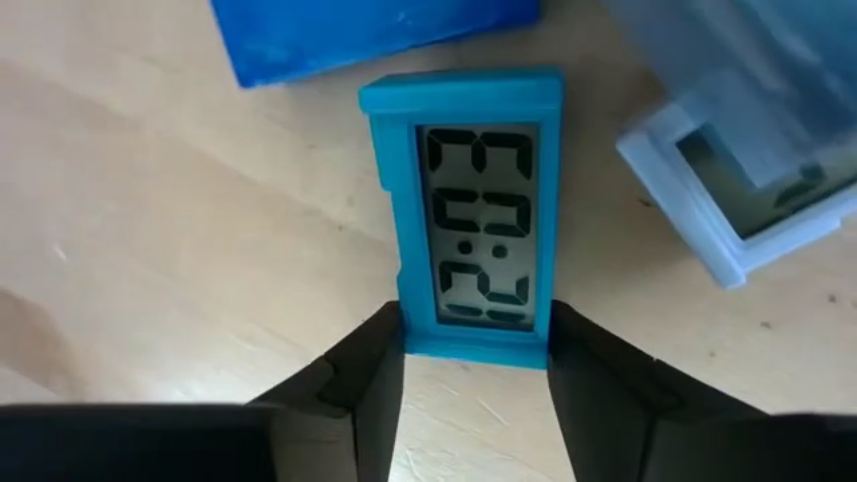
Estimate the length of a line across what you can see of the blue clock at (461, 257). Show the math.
Physical size ≈ 5.8 cm
Opposite edges: (461, 72), (461, 359)
Size in the image = 359 - 72 = 287 px
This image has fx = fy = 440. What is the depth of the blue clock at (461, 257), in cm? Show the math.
Distance from the camera = focal length × physical size / size in the image = 440 × 5.8 / 287 = 8.9 cm
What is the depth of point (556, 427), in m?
0.125
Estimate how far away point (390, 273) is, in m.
0.120
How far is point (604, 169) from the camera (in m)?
0.093
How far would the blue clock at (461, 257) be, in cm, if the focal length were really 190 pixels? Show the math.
Distance from the camera = focal length × physical size / size in the image = 190 × 5.8 / 287 = 3.8 cm
